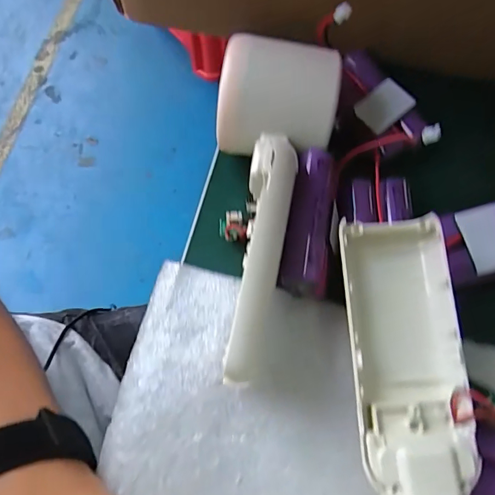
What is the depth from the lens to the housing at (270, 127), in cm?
20.2
